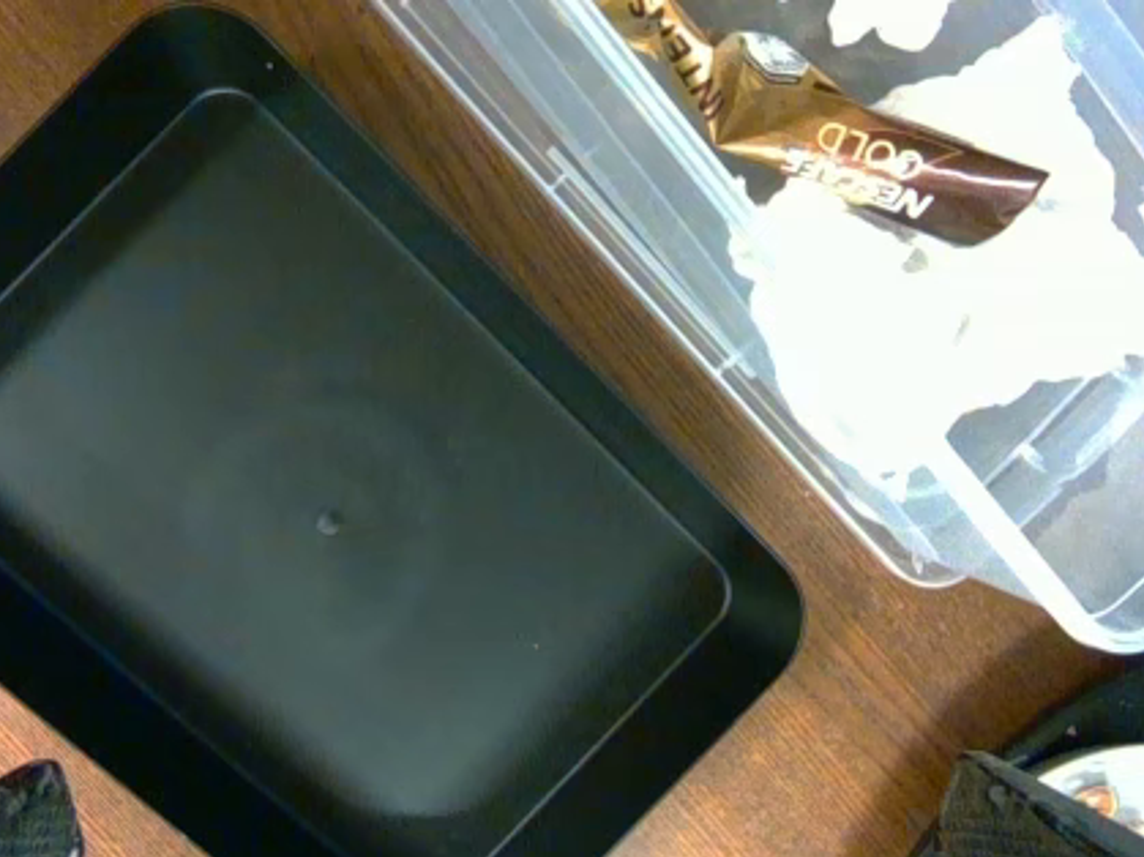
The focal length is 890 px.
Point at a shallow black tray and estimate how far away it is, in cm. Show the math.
Location: (195, 435)
Endpoints: (71, 742), (513, 296)
Apparent span = √((513 - 71)² + (742 - 296)²) = 628 px
Physical span ≈ 19.4 cm
Distance = focal length · physical span / apparent span = 890 · 19.4 / 628 = 27.5 cm
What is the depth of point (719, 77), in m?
0.27
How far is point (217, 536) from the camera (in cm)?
29.6
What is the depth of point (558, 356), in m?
0.29
